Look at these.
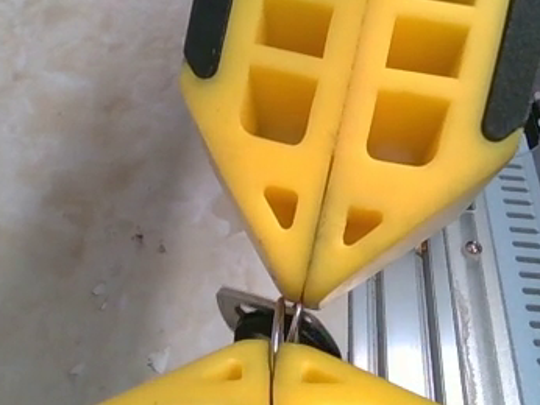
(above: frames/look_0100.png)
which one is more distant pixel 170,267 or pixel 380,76 Pixel 170,267
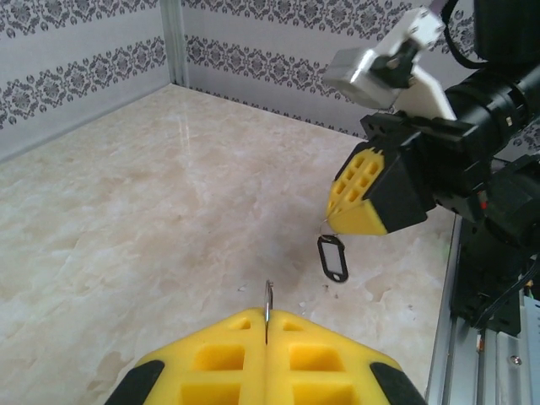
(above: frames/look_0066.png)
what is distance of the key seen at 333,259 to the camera ~25.9 cm
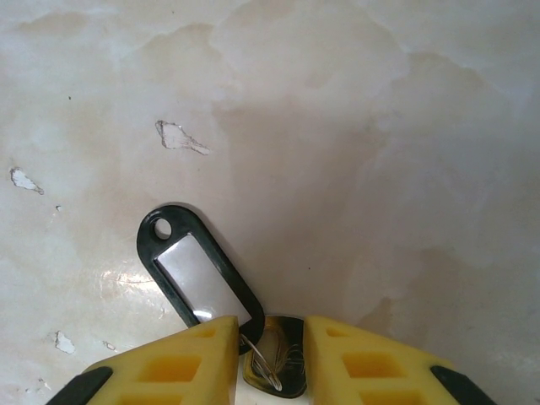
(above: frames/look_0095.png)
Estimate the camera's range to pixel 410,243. ~8.8 cm
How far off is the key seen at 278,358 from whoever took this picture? ~9.8 cm
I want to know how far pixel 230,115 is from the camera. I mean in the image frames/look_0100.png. ~9.1 cm
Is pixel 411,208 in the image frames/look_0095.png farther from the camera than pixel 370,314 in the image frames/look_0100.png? No
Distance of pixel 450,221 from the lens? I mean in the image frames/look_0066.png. ~50.5 cm
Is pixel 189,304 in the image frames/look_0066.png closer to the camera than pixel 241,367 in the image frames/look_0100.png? No
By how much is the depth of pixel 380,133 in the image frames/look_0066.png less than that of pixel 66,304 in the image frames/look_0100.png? 9.4 cm
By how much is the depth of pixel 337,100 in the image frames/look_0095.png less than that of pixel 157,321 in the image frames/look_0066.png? 27.5 cm
